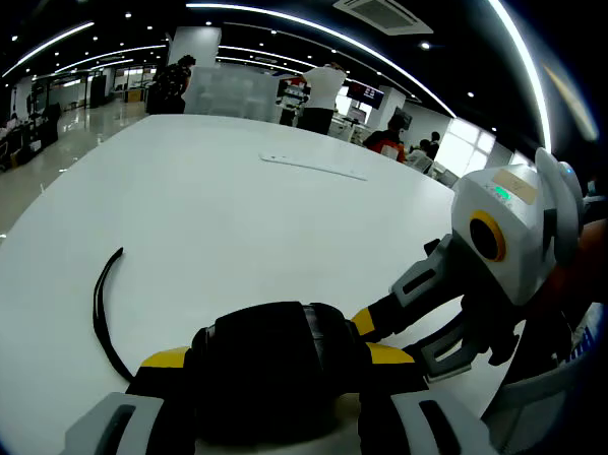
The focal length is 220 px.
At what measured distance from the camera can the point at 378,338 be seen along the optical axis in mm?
141

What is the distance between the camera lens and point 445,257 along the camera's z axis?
142 mm

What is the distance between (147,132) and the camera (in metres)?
0.459

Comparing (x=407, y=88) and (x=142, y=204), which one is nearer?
(x=142, y=204)

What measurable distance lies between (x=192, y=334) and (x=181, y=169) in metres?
0.295

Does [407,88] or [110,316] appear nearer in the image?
[110,316]

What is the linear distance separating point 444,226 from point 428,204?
0.121 m

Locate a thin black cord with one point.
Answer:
[101,311]

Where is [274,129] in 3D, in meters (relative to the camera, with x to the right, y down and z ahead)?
(-0.105, -0.363, 0.730)

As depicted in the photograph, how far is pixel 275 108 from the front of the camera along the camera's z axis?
101.3 cm

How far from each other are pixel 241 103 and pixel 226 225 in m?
0.979

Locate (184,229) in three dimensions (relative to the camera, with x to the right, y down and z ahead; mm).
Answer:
(-132, 0, 212)

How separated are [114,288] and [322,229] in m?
0.252

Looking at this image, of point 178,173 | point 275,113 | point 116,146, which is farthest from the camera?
point 275,113

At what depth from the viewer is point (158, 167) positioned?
0.308 m

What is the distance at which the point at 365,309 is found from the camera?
15.3cm

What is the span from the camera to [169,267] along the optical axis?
16.7 centimetres

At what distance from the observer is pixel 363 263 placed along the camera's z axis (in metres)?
0.252
